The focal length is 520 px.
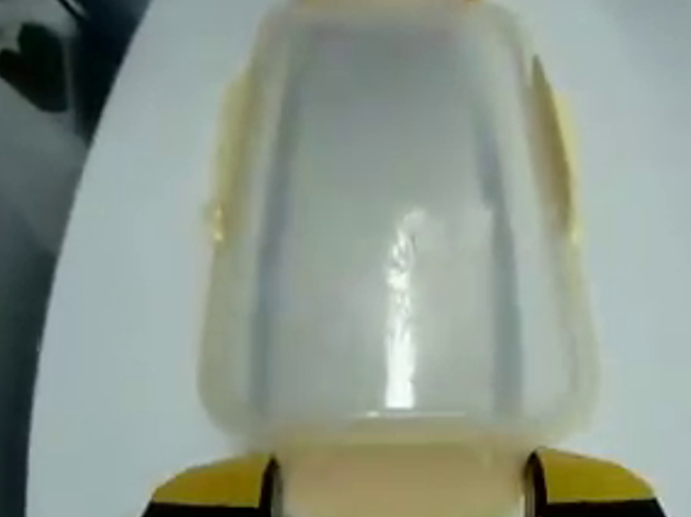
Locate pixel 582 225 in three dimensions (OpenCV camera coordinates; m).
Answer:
(0.114, -0.015, 0.232)

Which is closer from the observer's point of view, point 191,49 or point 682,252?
point 682,252

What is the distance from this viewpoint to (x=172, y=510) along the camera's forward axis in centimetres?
8.6

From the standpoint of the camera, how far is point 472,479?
0.380 ft

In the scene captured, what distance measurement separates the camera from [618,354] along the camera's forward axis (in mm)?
206

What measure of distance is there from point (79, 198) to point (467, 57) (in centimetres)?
21.2

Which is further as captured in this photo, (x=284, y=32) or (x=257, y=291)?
(x=284, y=32)

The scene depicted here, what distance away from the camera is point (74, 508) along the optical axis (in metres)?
0.193

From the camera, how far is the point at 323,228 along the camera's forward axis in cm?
19.3

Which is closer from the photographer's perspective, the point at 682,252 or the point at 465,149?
the point at 465,149

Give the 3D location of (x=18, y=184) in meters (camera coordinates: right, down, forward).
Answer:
(-0.178, -0.035, 0.238)

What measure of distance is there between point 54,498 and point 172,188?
0.543 feet

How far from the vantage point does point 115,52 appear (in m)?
0.534

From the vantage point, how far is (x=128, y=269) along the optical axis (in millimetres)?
237

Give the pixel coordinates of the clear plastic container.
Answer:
[399,218]

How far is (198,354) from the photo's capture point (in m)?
0.215

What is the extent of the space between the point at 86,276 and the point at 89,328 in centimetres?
2.7

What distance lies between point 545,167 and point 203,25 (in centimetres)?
23.2
